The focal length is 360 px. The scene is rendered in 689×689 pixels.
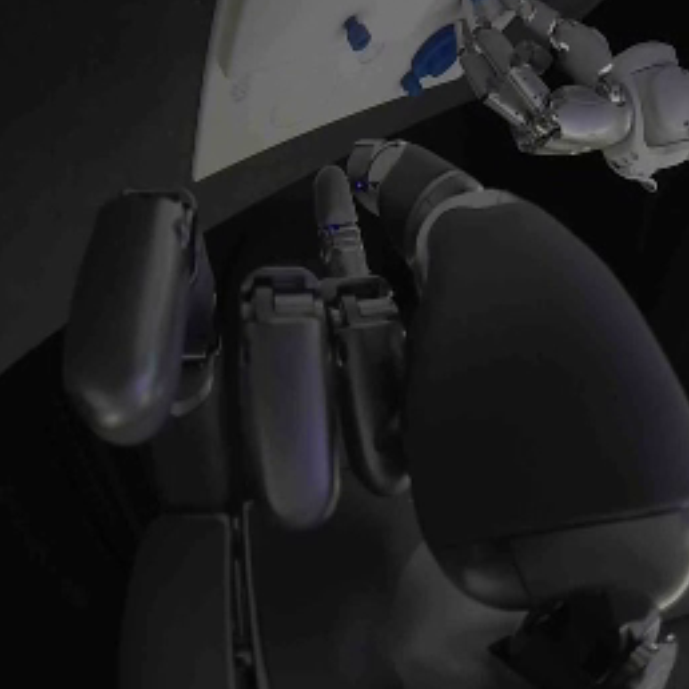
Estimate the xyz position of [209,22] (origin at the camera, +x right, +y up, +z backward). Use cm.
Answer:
(-7.3, 11.8, -14.0)

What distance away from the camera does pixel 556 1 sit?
0.337 m

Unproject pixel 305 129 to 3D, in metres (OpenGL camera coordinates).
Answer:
(-0.039, 0.151, -0.296)

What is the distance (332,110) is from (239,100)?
4.75 inches

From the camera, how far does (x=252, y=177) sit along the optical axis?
32.3 centimetres

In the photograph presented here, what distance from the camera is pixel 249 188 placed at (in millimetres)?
341

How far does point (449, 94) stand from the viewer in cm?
46.7

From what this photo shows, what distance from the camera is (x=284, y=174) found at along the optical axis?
0.367 meters

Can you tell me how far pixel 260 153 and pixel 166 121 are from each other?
0.389 ft

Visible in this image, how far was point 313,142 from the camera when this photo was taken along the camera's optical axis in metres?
0.343

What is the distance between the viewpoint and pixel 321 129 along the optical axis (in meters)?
0.326

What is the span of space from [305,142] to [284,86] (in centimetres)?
11.6

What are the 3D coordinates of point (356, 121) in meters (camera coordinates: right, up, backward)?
(0.008, 0.194, -0.360)

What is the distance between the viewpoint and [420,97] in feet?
1.341

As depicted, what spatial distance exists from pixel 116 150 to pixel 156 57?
0.056 metres

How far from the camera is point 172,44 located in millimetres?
137
